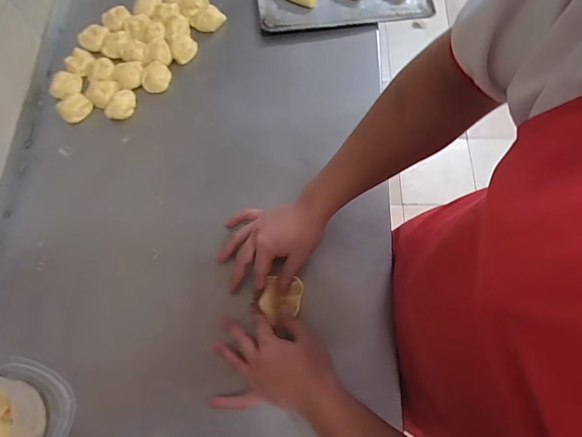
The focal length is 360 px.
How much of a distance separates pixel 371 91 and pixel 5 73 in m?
0.643

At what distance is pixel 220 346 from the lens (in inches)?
19.43

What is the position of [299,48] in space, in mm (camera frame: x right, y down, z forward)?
(16, -316, 664)

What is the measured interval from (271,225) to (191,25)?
0.466 meters

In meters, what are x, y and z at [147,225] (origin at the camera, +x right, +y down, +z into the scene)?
(-0.225, 0.012, 0.561)

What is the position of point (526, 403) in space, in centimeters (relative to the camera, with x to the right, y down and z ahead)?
(13.9, 10.9, 21.1)

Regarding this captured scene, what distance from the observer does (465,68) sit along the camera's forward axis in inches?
11.73

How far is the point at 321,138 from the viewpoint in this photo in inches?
24.43

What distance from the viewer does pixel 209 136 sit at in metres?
0.616

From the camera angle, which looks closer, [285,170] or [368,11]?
[285,170]

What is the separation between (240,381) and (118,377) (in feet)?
0.555

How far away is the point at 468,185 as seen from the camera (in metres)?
1.344

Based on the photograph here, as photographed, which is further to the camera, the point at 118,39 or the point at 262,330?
the point at 118,39

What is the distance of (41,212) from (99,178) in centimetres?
10.4

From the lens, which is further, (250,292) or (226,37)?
(226,37)

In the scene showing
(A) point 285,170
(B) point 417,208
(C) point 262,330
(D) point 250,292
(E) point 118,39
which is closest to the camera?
(C) point 262,330

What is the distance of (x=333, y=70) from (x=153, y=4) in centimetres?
37.2

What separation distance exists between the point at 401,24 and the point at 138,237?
602 mm

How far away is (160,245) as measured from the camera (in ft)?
1.819

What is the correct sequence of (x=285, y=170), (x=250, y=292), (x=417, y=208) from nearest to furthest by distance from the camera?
1. (x=250, y=292)
2. (x=285, y=170)
3. (x=417, y=208)

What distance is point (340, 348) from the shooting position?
0.505 m

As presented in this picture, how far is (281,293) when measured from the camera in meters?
0.513

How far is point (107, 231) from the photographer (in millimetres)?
560
